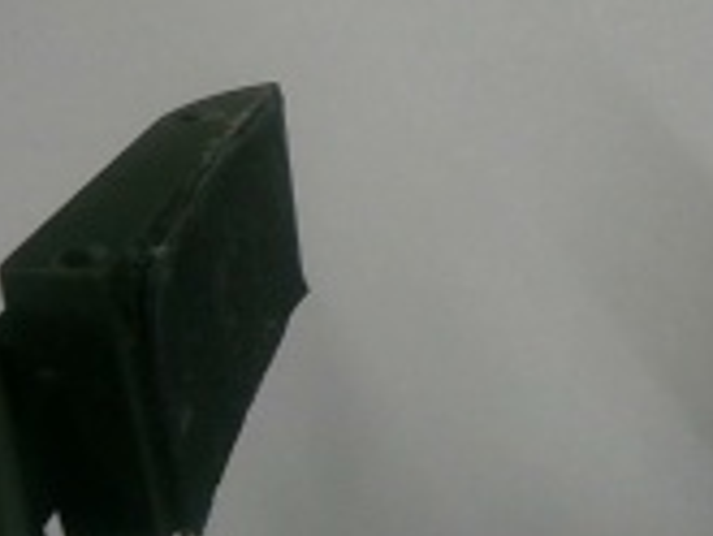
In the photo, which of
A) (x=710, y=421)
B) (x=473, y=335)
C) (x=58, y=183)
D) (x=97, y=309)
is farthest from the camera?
(x=58, y=183)

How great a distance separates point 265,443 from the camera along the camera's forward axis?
15.9 cm

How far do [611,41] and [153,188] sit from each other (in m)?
0.10

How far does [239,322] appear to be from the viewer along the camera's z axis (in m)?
0.09

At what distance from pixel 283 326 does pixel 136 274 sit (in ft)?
0.11

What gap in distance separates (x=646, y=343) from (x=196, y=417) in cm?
7.7

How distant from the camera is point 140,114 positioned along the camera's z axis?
0.670 feet

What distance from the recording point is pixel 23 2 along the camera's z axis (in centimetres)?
23.8

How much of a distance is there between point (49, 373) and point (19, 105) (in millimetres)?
160

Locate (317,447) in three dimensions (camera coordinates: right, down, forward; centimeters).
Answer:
(-0.5, 2.8, 15.5)

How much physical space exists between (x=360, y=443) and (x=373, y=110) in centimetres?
6.2

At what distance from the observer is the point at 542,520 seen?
0.439ft

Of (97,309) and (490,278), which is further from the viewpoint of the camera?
(490,278)

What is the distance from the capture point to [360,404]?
154 mm

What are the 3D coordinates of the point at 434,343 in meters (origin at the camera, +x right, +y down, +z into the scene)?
(0.013, 0.012, 0.153)

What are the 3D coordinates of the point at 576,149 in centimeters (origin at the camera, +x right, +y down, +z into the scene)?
(3.7, -2.0, 15.5)

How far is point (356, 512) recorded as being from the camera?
14.7 cm

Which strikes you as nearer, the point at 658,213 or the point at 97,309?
the point at 97,309

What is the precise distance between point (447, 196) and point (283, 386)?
0.04m

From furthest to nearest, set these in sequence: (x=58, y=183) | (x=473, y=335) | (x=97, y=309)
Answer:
1. (x=58, y=183)
2. (x=473, y=335)
3. (x=97, y=309)

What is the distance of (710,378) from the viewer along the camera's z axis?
0.13m

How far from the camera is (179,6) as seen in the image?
21.4 cm
